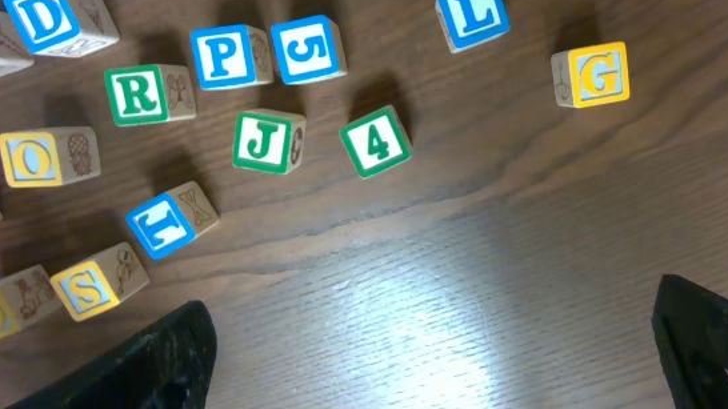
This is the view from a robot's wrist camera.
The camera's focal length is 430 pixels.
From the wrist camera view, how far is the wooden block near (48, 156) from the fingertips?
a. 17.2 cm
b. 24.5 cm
b
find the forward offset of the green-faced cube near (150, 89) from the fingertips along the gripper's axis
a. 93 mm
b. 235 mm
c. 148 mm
c
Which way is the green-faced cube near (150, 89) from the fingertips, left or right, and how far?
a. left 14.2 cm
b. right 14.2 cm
a
